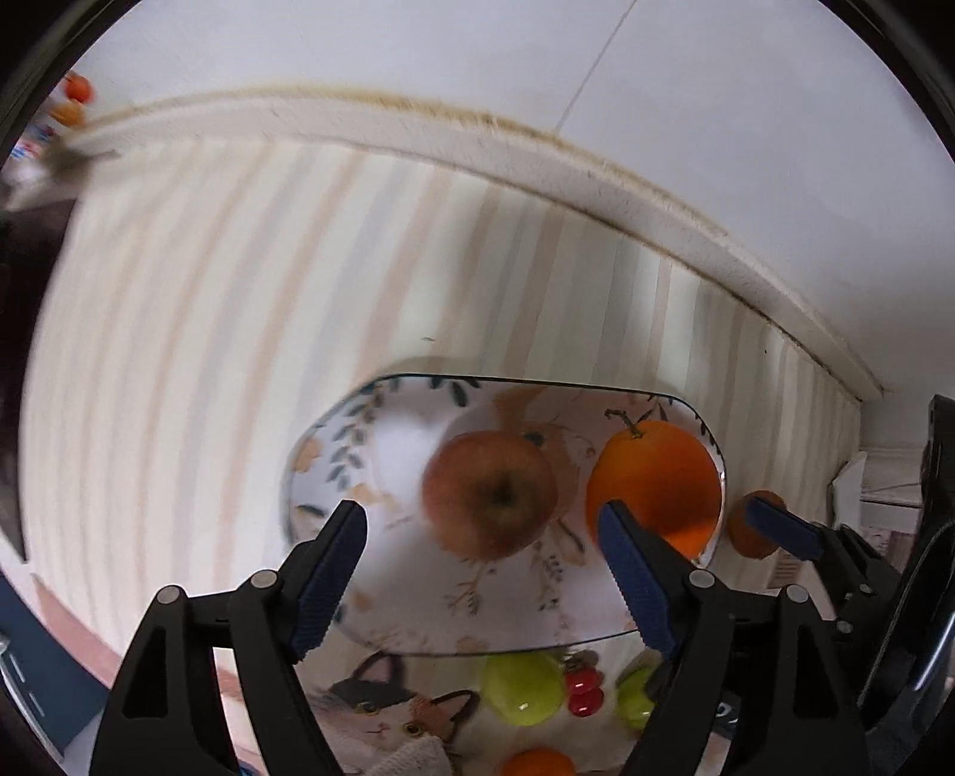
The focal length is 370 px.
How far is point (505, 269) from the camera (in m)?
0.219
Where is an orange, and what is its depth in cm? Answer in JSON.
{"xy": [655, 464], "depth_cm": 15.4}
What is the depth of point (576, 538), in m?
0.212
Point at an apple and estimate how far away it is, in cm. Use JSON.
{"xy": [489, 486], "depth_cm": 14.2}
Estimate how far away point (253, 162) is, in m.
0.189
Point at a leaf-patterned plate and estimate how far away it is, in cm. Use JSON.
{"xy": [412, 599], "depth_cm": 18.9}
